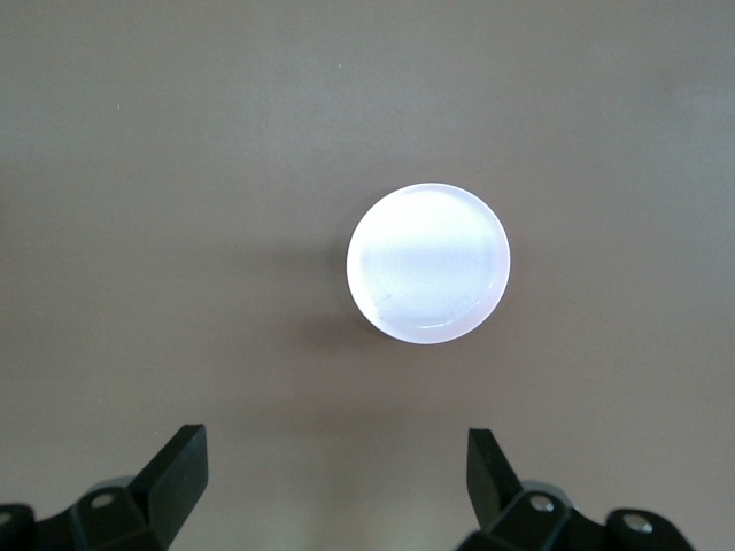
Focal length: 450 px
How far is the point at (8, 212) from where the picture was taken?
About 0.495 meters
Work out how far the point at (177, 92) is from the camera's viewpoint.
About 0.472 meters
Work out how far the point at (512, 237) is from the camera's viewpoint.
About 0.517 meters
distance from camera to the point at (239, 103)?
About 0.477 meters
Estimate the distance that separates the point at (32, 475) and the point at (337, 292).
About 0.463 meters
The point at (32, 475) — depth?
About 0.567 meters
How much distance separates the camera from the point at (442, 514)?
About 0.596 meters
